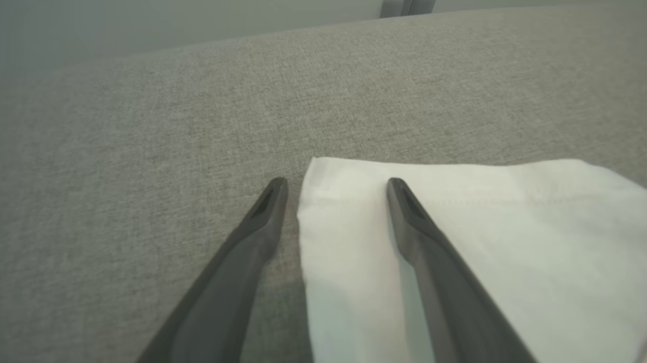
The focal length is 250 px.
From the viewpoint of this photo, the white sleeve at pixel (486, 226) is 10 cm away.
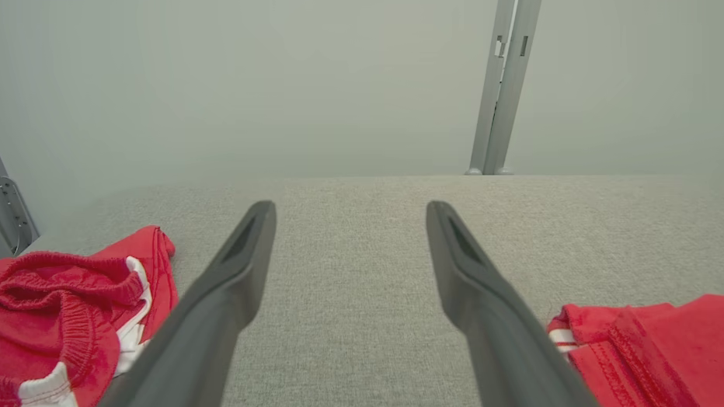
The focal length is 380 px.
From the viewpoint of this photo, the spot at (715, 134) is 80 cm away.
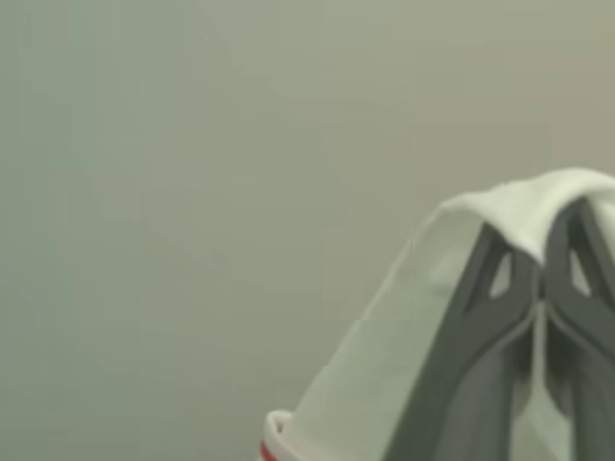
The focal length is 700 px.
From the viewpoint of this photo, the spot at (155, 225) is 49 cm away.
